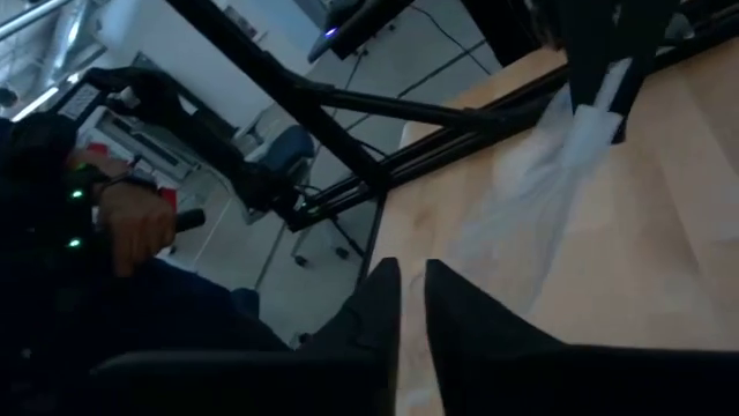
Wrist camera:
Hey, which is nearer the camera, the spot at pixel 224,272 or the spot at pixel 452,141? the spot at pixel 452,141
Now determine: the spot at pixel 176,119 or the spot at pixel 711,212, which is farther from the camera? the spot at pixel 176,119
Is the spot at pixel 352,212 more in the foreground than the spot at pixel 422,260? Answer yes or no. no
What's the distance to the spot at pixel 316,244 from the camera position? 2.23 m
